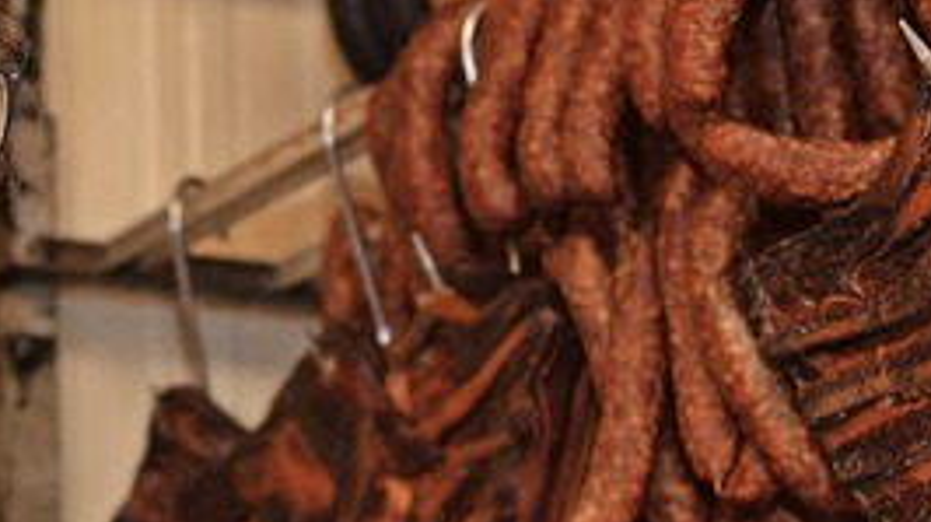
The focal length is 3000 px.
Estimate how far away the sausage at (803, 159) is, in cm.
325.4
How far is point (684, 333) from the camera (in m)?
3.461
